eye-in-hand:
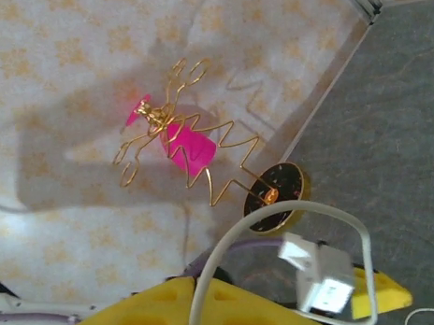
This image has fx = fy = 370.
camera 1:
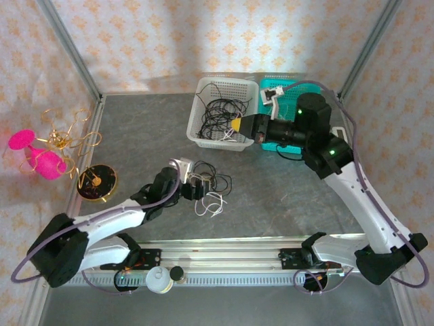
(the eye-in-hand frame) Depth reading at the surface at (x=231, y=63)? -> 76.8 cm from the camera.
